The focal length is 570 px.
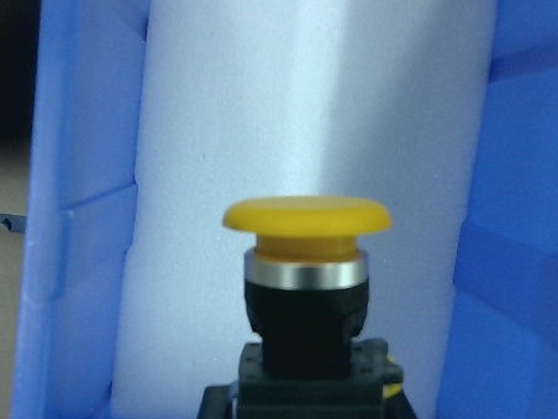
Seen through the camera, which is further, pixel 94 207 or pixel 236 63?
pixel 236 63

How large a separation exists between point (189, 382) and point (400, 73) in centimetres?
19.6

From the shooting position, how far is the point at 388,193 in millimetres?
301

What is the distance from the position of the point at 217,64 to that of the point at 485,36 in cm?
13.6

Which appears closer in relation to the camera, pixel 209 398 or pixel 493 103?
pixel 209 398

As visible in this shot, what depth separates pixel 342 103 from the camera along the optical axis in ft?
0.97

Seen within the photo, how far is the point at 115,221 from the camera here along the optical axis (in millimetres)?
258

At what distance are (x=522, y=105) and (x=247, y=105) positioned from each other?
12.9cm

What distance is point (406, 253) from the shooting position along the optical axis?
305mm

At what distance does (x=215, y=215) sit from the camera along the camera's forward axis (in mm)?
297

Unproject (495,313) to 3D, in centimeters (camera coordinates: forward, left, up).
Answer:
(26.7, -9.9, -4.8)

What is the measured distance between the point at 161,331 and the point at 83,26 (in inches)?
6.71

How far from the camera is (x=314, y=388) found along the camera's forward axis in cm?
13.0

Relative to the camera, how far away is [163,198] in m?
0.29

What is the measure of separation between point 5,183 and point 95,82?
14.9 cm

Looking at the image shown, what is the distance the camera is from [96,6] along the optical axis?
19.6 centimetres

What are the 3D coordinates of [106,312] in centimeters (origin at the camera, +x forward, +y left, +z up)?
(26.8, 8.1, -4.8)

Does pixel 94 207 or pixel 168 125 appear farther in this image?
pixel 168 125

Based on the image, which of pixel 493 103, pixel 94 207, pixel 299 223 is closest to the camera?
pixel 299 223

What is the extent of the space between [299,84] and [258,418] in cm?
19.8

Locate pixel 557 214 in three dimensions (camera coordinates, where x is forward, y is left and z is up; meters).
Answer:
(0.228, -0.109, -0.002)

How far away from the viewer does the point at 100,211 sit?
231 mm

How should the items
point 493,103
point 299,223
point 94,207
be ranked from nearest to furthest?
1. point 299,223
2. point 94,207
3. point 493,103
